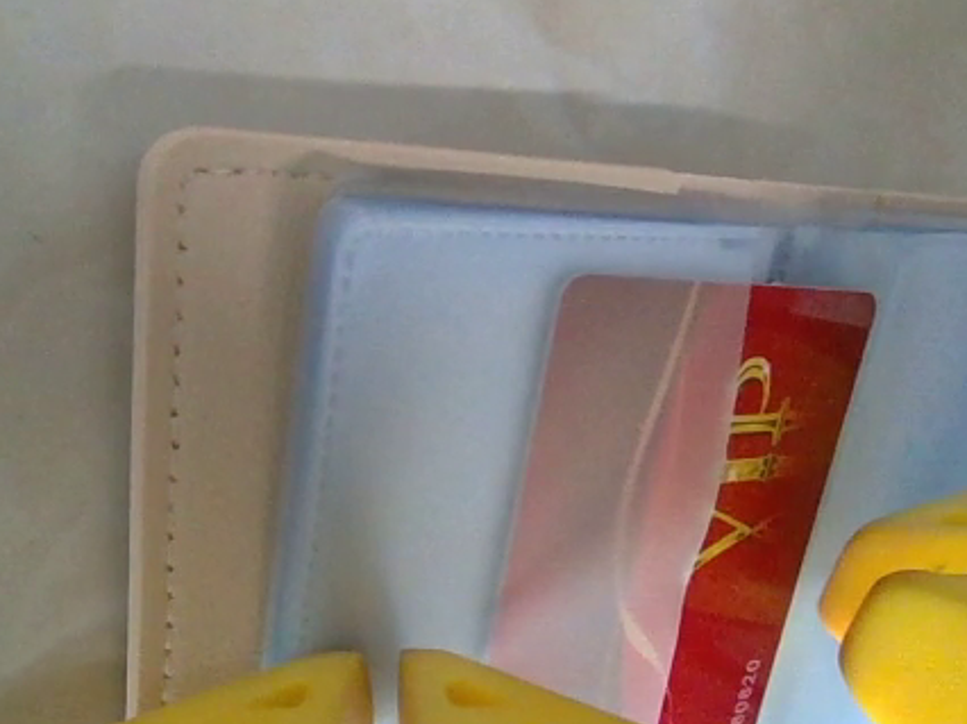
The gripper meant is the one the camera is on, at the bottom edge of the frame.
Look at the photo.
| the card at column 725, row 495 left-right relation to gripper | right |
| forward gap from the jaw tips along the gripper's axis to the card at column 725, row 495 (mm) | 29 |
